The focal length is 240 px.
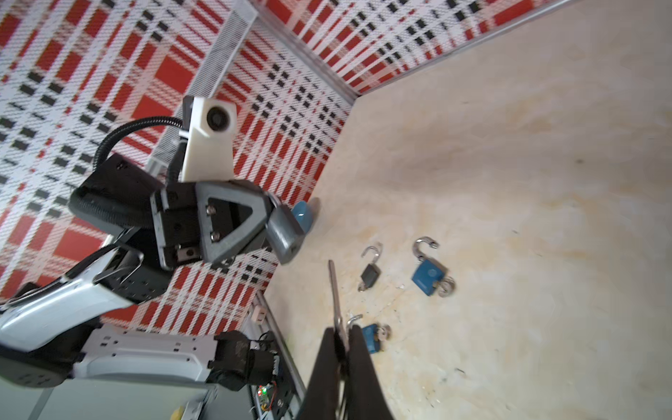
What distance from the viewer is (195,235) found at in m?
0.212

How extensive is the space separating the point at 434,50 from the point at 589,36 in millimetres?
346

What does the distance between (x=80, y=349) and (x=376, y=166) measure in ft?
1.996

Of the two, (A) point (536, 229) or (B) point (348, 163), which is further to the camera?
(B) point (348, 163)

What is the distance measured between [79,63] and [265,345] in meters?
0.765

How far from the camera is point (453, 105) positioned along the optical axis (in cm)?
45.1

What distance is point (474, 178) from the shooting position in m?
0.355

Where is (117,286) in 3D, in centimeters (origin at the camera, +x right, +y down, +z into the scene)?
(-26.1, 8.5, 29.0)

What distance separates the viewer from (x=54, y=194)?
1.896 ft

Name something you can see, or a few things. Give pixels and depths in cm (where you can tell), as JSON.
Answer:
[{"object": "thin silver key", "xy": [334, 290]}, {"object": "padlock", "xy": [371, 275], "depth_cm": 42.7}]

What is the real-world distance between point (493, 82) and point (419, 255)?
0.989 feet

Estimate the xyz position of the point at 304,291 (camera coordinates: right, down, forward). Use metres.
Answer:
(-0.078, 0.190, 0.599)

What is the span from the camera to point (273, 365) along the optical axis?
52.1 centimetres

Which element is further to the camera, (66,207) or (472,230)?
(66,207)

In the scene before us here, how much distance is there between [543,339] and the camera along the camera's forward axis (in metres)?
0.228

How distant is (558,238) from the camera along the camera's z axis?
0.816ft

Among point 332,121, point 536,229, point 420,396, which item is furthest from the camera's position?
point 332,121

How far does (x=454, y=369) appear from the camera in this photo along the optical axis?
0.277 metres
